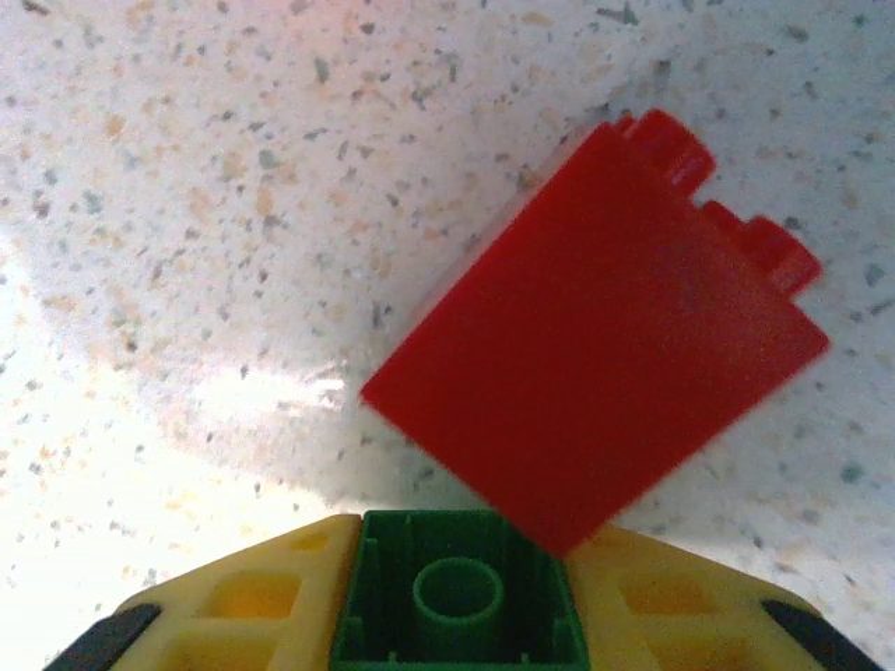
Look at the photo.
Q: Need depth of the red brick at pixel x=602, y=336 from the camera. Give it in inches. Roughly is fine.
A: About 2 inches
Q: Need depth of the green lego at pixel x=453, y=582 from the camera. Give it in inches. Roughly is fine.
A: About 3 inches
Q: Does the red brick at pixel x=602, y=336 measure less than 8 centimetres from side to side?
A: Yep
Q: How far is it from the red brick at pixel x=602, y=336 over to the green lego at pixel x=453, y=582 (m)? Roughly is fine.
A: About 0.05 metres
